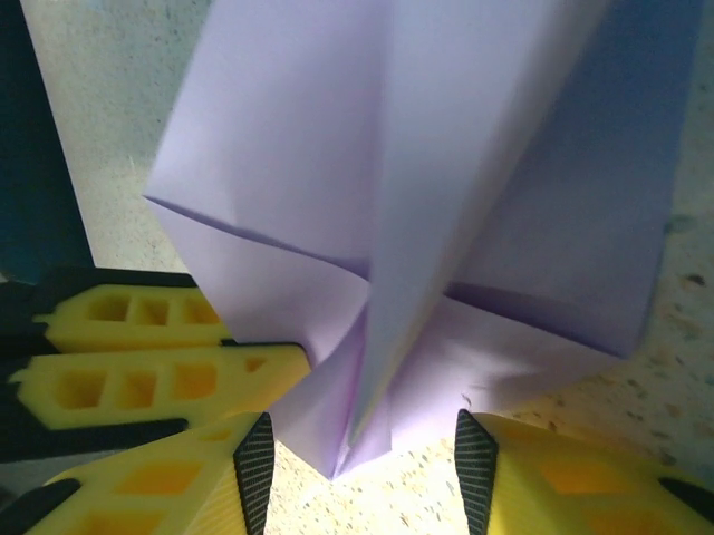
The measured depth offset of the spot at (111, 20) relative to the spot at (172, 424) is 157 millimeters.
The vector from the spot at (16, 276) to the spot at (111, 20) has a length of 476 millimeters.
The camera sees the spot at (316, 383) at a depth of 114 millimeters.
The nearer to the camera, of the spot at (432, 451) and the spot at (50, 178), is the spot at (432, 451).
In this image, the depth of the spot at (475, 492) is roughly 80 millimeters.
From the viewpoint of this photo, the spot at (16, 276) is 572 millimeters away.
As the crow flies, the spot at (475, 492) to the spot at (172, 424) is 62 millimeters.
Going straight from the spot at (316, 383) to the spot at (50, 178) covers 610 millimeters.
